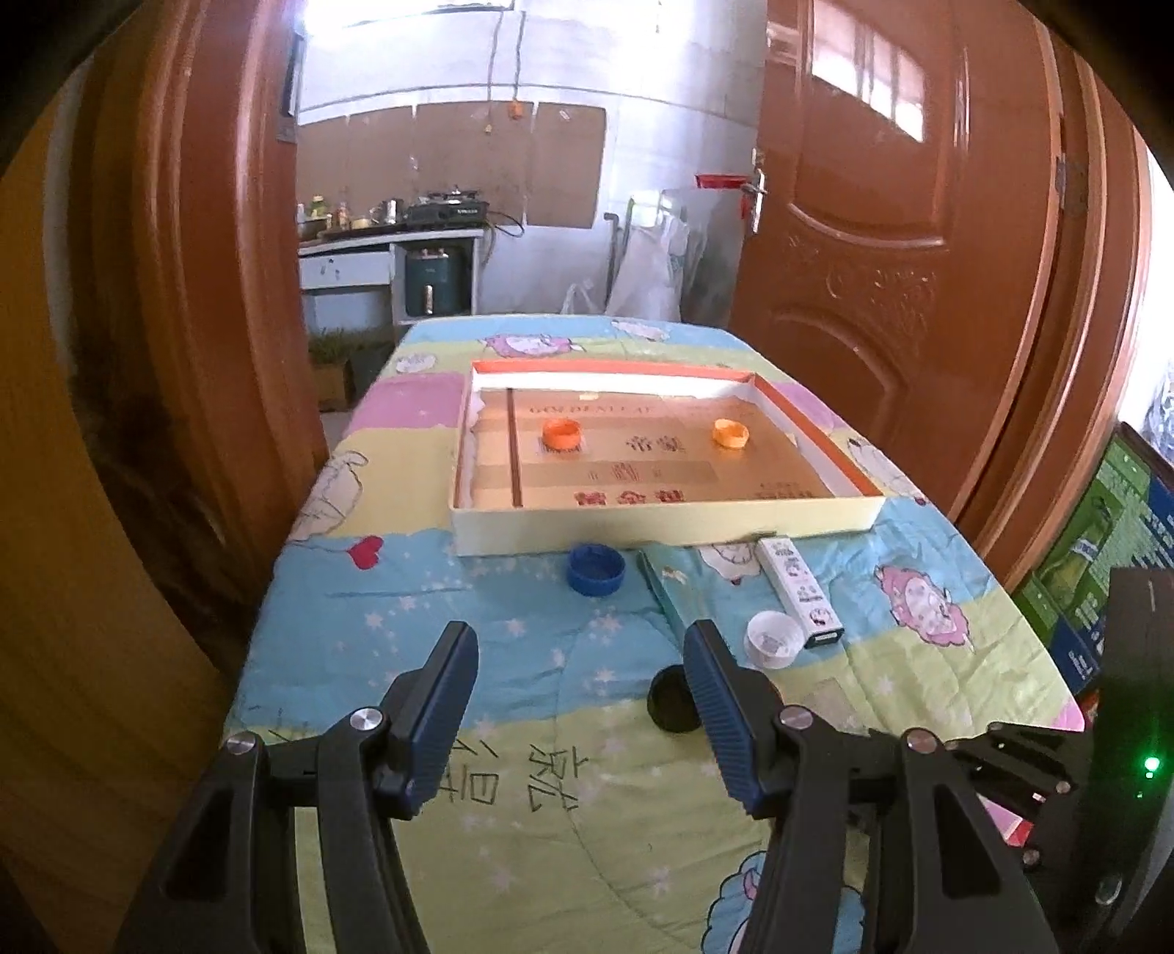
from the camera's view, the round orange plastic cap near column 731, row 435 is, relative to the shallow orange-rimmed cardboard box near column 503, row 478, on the right.
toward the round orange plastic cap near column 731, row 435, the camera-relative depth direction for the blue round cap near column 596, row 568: farther
